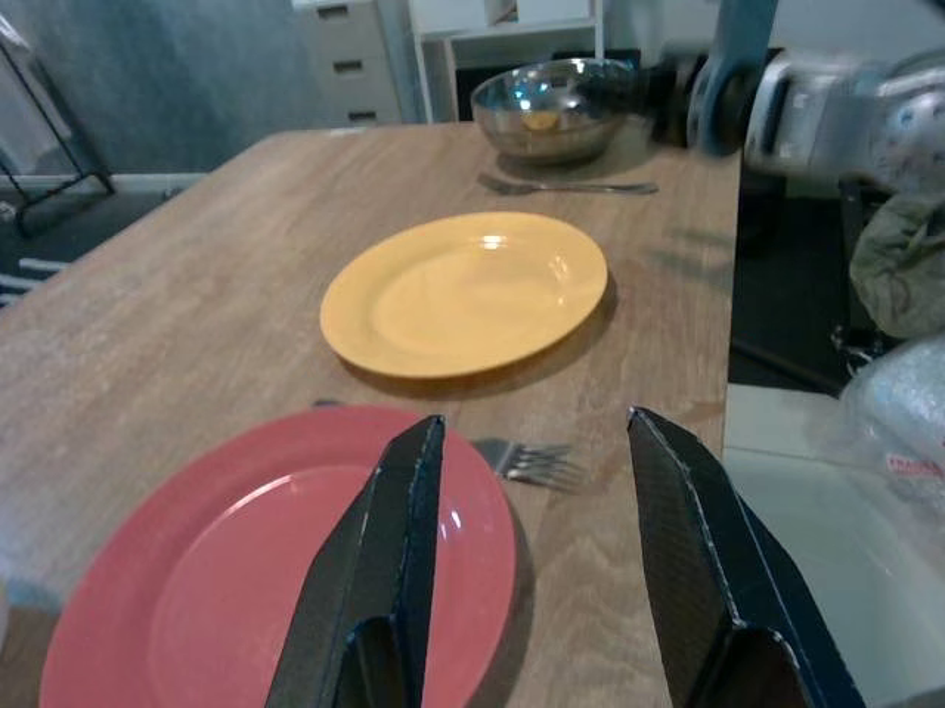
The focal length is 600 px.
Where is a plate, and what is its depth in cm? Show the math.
Pixel: (467, 294)
Endpoints: (321, 326), (605, 263)
Apparent size = sqrt((605 - 321)^2 + (326 - 263)^2) = 291 px
Physical size: about 21.9 cm
Distance = focal length * physical size / apparent size = 600 * 21.9 / 291 = 45.2 cm
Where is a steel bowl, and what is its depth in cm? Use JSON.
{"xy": [536, 99], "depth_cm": 65.7}
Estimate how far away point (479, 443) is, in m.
0.348
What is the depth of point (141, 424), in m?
0.414
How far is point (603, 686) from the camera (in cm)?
23.2
